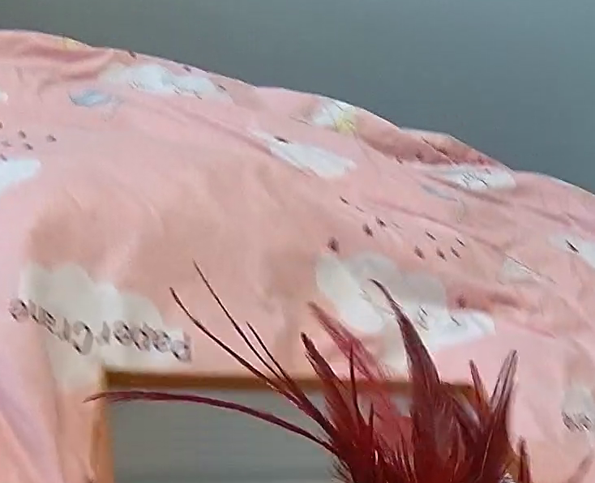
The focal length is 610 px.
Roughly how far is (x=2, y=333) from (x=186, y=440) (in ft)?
0.534

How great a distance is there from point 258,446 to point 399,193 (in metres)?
0.516

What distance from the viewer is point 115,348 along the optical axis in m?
0.457

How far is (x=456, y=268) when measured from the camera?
72.5 cm

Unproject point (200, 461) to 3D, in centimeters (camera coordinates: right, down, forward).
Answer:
(-7.5, 16.0, 42.5)

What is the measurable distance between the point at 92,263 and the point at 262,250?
0.170 m

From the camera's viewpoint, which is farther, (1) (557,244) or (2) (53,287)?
(1) (557,244)

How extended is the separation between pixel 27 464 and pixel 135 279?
0.627 ft

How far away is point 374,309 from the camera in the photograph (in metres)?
0.616

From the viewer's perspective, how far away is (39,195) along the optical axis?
0.494 metres

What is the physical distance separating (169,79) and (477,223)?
56.6 centimetres

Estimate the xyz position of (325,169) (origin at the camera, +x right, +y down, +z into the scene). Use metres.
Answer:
(0.038, -0.102, 0.852)

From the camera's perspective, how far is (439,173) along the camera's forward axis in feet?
3.382

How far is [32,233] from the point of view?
0.465 m

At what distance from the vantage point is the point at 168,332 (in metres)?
0.487

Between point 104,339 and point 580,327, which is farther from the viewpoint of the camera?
point 580,327

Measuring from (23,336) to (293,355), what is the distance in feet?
0.782

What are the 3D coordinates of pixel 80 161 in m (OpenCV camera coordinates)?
(-0.212, -0.084, 0.564)

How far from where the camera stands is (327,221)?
67.2cm

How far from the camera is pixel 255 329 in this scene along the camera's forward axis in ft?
1.739
